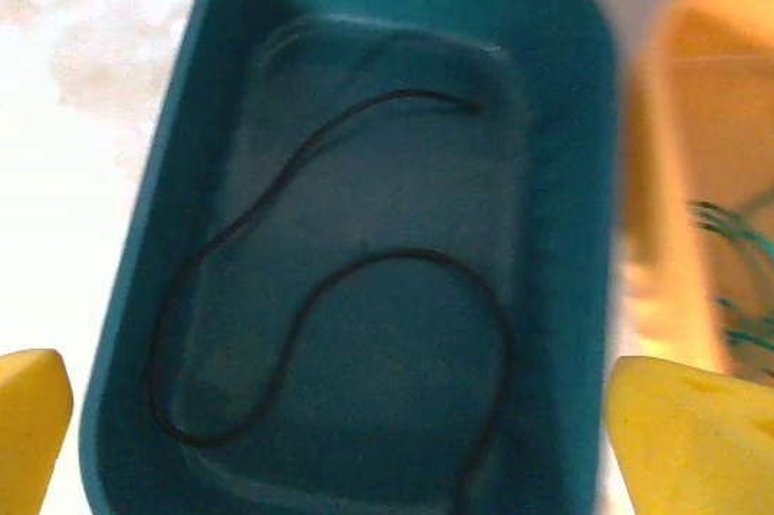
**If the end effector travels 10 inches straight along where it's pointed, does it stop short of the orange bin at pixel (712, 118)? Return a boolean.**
false

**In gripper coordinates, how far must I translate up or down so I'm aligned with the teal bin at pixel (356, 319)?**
The TCP, moving up or down in the gripper's own frame to center on the teal bin at pixel (356, 319), needs to go 4 inches down.

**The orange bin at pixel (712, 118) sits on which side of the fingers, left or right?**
Right, judging by the image.

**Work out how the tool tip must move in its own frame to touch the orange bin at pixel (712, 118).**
You'd move 7 inches right, 1 inch down and 8 inches forward.

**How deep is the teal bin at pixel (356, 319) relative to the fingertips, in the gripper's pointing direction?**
Approximately 5 inches.

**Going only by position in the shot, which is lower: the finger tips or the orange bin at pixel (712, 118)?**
The finger tips are lower in the shot.

